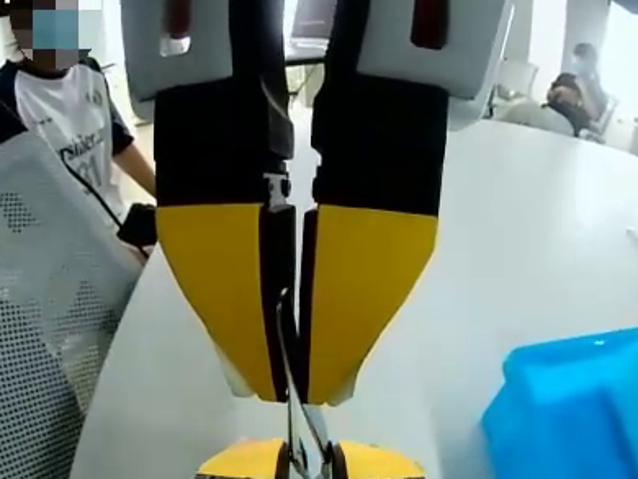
Q1. Work out whether point 71,195 or point 480,79 is the more distant one.
A1. It would be point 71,195.

Q2. Distance from camera: which is greater, point 584,420 or point 596,303?
A2. The more distant is point 596,303.

Q3. Which is nearer to the camera, would you say: point 224,282 or point 465,456?
A3. Point 224,282, by the look of it.

Q4. Work out how far point 557,262 is from the camera's viewpoint. I need it in cm.
A4. Its depth is about 27.2 cm.

Q5. Judging from the image, how far is point 465,456 from point 224,282 (cm)?
A5. About 15.6 cm.

